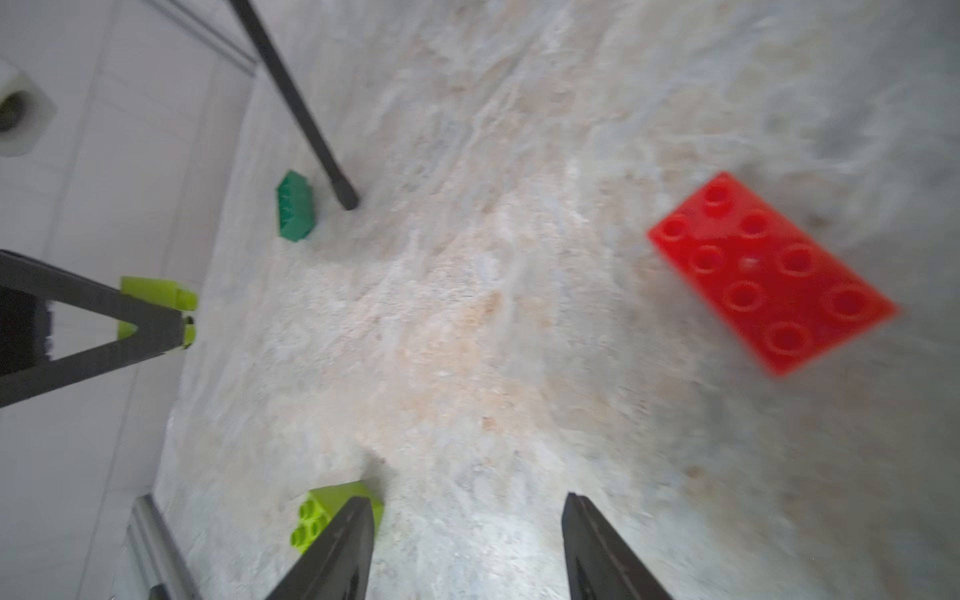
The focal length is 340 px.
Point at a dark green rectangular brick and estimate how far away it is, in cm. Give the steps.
Pixel: (295, 206)
Edge pixels: (293, 171), (298, 241)
Size in pixels = √((298 - 293)² + (241 - 171)²) = 70 px
Actual size ≈ 7.0 cm
Depth = focal length × actual size / size in pixels = 340 × 7.0 / 70 = 34.0 cm
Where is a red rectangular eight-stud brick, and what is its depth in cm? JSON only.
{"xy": [769, 270], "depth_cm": 11.0}
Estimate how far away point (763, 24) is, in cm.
13.8
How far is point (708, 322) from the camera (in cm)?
13.3
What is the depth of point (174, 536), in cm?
43.2
